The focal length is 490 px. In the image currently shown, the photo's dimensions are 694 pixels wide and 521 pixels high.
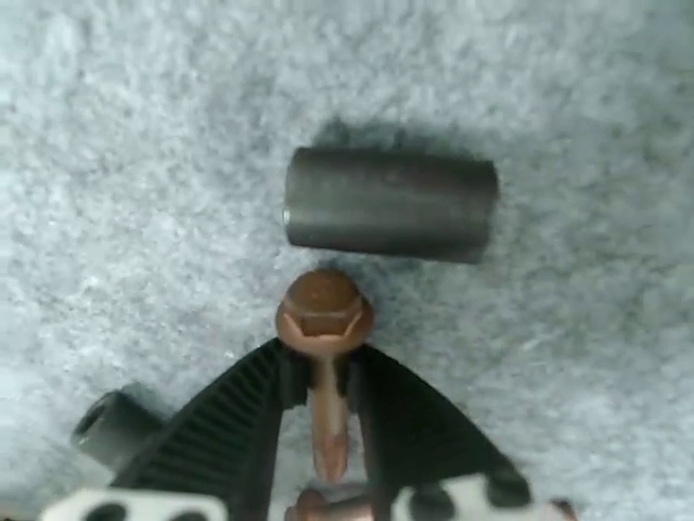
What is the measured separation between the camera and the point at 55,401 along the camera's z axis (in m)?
0.15

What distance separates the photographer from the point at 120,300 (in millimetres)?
126

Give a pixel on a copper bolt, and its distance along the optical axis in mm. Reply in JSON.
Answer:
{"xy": [324, 308], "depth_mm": 101}

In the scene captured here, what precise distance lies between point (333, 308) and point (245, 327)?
0.03 metres

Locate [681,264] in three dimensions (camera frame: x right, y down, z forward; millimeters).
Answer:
(66, 1, 96)

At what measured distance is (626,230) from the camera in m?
0.09

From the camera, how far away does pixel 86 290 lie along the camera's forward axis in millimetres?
126

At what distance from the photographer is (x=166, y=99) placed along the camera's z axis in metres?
0.09

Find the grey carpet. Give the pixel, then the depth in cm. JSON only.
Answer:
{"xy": [585, 380], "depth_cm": 11.6}

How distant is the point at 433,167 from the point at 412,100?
0.041 ft

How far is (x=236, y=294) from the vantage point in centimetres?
11.9

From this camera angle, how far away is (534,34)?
78 mm

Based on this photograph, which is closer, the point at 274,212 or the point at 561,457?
the point at 274,212

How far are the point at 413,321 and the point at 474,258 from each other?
0.03 m

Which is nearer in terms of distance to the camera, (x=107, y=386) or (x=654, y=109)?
(x=654, y=109)

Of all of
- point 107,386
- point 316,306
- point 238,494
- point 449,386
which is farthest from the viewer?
point 107,386

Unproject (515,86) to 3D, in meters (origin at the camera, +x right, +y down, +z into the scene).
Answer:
(0.029, -0.029, 0.083)

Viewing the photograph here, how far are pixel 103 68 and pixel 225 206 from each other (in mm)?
34

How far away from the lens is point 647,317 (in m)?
0.10

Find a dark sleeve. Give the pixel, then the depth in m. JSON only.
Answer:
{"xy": [392, 205], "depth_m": 0.086}
